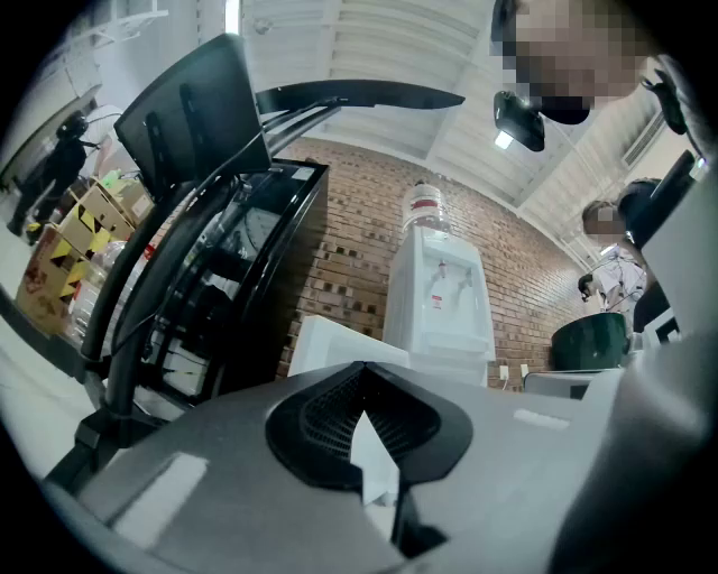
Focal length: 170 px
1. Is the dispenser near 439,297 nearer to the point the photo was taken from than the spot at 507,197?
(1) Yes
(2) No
(1) Yes
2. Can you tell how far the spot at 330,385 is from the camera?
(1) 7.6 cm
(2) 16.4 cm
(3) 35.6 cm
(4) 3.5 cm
(1) 7.6 cm
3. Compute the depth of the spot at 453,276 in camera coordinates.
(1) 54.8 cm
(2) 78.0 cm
(1) 54.8 cm
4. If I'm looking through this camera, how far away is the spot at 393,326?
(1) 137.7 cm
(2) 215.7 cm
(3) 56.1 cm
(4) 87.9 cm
(3) 56.1 cm
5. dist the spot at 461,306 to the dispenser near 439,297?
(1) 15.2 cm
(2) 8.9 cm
(2) 8.9 cm
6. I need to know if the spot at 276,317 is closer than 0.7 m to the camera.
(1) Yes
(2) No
(1) Yes
